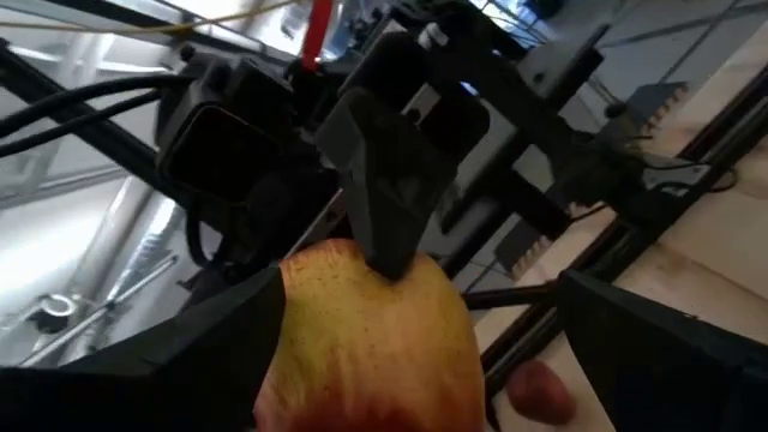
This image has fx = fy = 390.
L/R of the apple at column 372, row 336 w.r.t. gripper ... Left
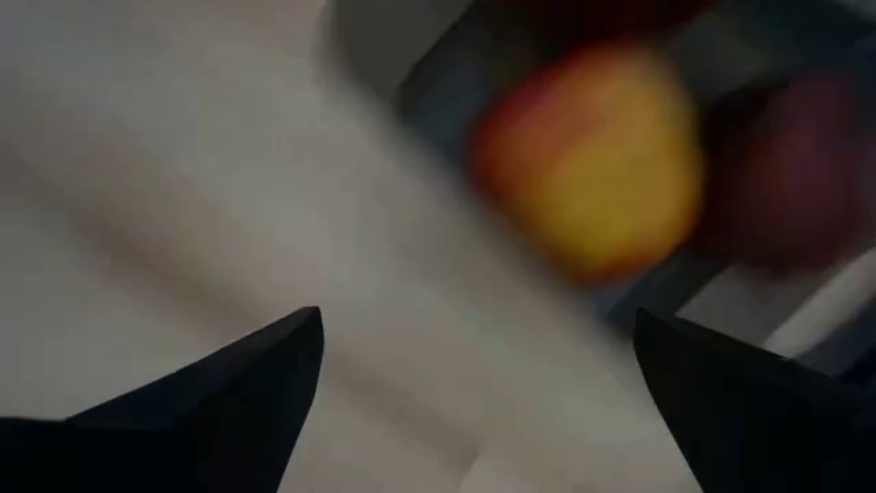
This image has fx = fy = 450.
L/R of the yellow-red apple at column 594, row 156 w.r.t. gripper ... Right
